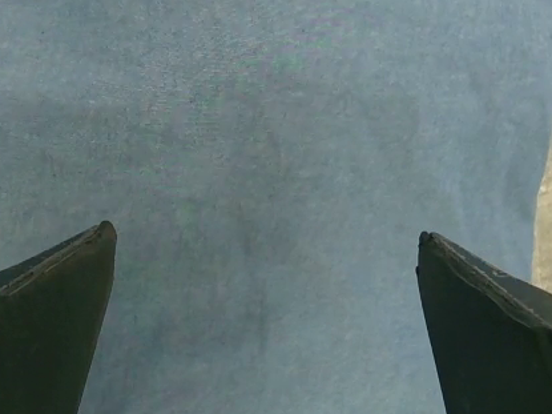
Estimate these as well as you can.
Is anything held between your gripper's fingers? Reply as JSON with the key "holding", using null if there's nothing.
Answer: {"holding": null}
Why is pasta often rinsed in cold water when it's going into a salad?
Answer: To cool it and stop it cooking
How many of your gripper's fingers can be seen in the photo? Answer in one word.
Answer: Two
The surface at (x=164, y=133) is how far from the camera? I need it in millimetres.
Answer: About 189mm.
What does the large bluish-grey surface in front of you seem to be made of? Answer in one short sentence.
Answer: It seems to be made of fabric.
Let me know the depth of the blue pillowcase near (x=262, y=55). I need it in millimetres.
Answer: About 189mm.
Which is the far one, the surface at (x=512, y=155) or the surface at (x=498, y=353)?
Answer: The surface at (x=512, y=155).
